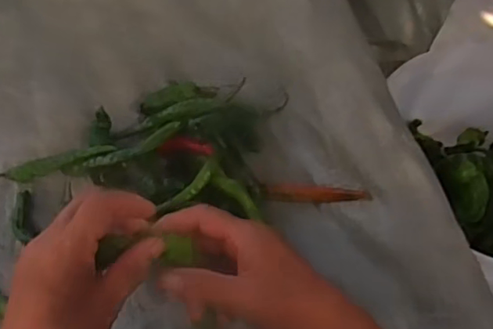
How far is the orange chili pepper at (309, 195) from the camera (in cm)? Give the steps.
Edge pixels: (261, 190), (371, 197)
Actual span: about 9.4 cm
Span in pixels = sqrt((371 - 261)^2 + (197 - 190)^2) = 110 px
Focal length: about 560 px
Depth = focal length * actual span / span in pixels = 560 * 9.4 / 110 = 47.9 cm
